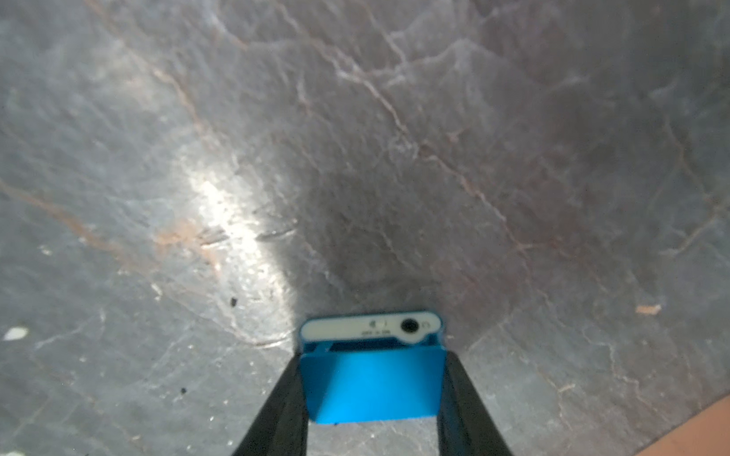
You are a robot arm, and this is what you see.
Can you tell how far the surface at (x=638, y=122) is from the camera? 6.6 cm
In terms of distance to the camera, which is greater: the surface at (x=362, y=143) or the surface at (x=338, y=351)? The surface at (x=338, y=351)
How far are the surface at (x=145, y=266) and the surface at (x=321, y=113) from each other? 5.6 cm
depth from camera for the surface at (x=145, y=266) 7.4 cm
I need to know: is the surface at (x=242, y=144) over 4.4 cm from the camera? Yes
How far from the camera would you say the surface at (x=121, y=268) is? 7.4 cm
